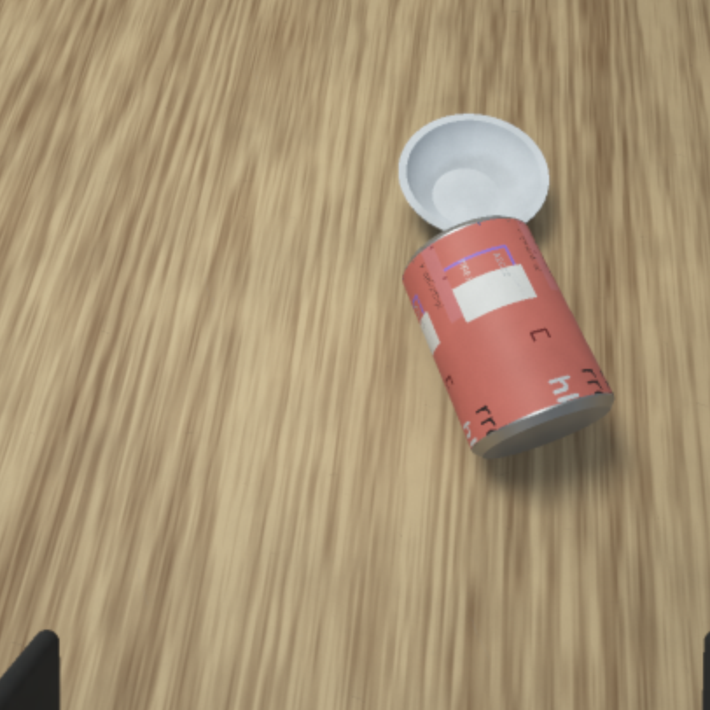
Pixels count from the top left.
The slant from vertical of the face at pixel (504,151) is 38 deg.
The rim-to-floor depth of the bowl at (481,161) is 1.0 inches.
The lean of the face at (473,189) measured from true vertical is 90 deg.
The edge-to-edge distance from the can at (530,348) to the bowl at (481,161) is 0.3 inches.
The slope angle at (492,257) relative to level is 1 deg.
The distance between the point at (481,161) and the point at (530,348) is 6.7 inches.
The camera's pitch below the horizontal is 68 deg.
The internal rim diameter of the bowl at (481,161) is 3.2 inches.
